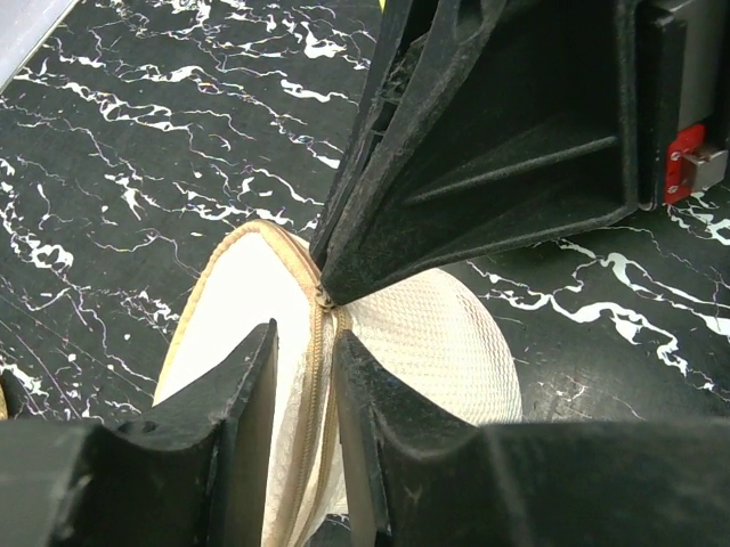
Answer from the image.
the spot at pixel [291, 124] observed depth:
44.6 centimeters.
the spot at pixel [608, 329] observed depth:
37.3 centimeters.
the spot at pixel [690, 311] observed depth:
37.6 centimeters.
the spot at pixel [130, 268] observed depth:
40.1 centimeters.
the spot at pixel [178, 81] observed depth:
47.0 centimeters.
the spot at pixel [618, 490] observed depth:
3.3 centimeters.
